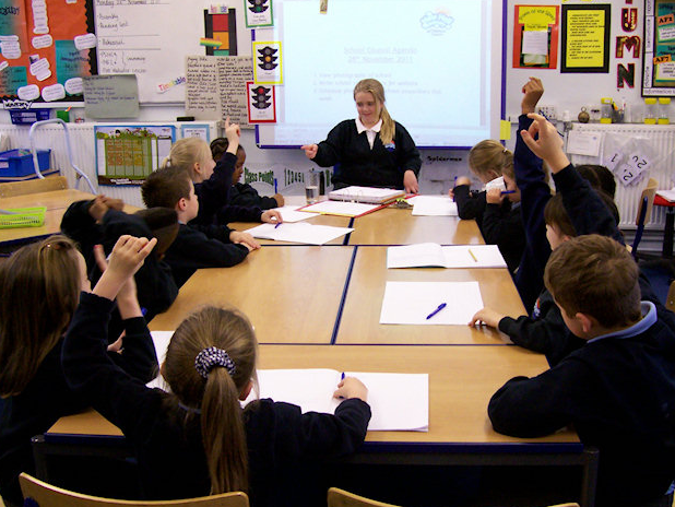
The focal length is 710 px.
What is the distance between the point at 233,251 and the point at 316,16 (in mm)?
2811

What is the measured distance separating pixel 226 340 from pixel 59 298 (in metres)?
0.49

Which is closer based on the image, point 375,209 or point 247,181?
point 375,209

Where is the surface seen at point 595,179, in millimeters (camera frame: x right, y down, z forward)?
(918, -262, 2485)

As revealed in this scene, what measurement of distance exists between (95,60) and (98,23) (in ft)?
0.87

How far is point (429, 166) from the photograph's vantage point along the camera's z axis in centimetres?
499

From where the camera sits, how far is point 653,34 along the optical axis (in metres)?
4.68

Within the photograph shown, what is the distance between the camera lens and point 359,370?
5.32ft

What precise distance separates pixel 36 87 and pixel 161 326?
161 inches

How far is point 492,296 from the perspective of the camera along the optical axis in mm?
2106

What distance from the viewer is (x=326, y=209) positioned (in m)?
3.46

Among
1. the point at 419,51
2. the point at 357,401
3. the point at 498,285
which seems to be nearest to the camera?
the point at 357,401

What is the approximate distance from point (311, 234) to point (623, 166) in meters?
2.85

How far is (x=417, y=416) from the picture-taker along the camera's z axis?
1.40 metres

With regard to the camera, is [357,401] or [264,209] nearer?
[357,401]

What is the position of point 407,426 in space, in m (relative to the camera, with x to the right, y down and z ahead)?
(0.14, 0.33, 1.36)

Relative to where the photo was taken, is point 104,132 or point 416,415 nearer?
point 416,415

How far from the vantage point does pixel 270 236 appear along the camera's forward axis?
2939mm

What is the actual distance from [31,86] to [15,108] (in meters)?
0.20

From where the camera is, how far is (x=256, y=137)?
5.09 m

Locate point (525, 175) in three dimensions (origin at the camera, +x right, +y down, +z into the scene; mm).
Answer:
(636, -264, 2370)

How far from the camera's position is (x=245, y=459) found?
1.20 metres

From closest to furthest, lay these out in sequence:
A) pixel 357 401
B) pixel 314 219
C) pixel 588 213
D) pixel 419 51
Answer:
1. pixel 357 401
2. pixel 588 213
3. pixel 314 219
4. pixel 419 51
